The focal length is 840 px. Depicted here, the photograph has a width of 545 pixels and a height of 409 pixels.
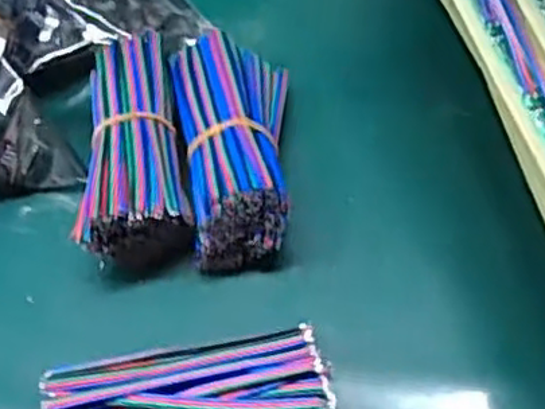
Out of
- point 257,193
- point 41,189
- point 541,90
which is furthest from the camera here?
point 41,189

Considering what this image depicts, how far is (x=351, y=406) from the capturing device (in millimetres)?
309

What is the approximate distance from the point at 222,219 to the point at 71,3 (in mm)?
160

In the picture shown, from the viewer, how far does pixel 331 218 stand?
0.35 metres

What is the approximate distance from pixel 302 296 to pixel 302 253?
0.02m

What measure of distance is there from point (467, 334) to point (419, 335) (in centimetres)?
1.8

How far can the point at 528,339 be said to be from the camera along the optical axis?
32.1cm

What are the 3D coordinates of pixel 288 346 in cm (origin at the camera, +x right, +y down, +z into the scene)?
(0.6, 5.2, 30.3)

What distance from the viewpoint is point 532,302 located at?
1.079 ft

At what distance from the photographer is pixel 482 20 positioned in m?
0.30

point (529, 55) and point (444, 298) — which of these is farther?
point (444, 298)

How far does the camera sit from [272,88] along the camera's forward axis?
37.8 centimetres

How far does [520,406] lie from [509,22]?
0.14 metres

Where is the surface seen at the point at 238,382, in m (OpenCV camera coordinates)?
(-0.012, 0.064, 0.297)

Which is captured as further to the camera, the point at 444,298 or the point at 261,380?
the point at 444,298

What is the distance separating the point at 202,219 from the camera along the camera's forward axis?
0.32m

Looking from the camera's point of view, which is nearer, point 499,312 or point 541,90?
point 541,90

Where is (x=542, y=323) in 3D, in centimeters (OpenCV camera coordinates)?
(10.2, 4.5, 32.4)

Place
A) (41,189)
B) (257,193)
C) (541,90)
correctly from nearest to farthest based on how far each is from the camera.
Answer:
(541,90), (257,193), (41,189)

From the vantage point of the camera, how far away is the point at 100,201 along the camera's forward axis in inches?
12.66

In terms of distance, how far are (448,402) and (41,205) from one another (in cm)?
19.3

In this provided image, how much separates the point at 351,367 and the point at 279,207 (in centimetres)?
6.7

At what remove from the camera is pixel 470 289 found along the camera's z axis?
33.4cm
